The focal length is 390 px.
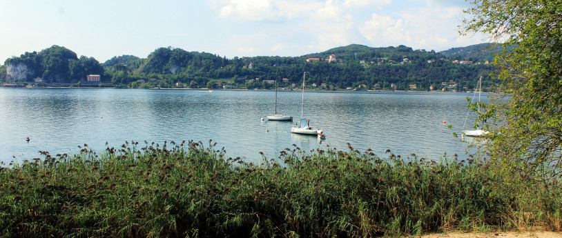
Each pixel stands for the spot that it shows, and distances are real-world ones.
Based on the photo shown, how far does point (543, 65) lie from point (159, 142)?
28475 mm

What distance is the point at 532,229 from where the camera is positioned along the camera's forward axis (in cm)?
988

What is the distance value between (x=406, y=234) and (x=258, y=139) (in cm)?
2681

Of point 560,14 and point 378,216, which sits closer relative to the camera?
point 560,14

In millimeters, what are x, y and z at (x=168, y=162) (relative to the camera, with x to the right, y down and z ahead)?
(-3933, 1525, 13664)

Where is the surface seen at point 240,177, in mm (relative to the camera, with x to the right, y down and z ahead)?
(-1154, 1677, 11141)

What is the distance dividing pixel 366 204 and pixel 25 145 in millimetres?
28883

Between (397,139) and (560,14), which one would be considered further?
(397,139)

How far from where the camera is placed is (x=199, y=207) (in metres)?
8.93

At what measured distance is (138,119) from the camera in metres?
52.2

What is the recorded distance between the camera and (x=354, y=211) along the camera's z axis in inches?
401

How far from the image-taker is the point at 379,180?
10.9 m

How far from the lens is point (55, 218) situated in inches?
340

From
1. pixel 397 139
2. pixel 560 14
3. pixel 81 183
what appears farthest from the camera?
pixel 397 139

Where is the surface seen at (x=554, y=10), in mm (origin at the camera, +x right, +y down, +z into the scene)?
(5638, -2252, 8047)

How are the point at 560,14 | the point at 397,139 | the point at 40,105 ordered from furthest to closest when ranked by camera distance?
1. the point at 40,105
2. the point at 397,139
3. the point at 560,14

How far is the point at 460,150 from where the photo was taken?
3200 cm

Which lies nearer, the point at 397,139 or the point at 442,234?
the point at 442,234

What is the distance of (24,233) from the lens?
8.20 m

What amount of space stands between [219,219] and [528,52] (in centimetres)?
806

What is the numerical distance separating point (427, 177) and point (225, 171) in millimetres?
6185

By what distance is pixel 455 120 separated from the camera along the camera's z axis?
5912 cm

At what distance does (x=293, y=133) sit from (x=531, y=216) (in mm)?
30155
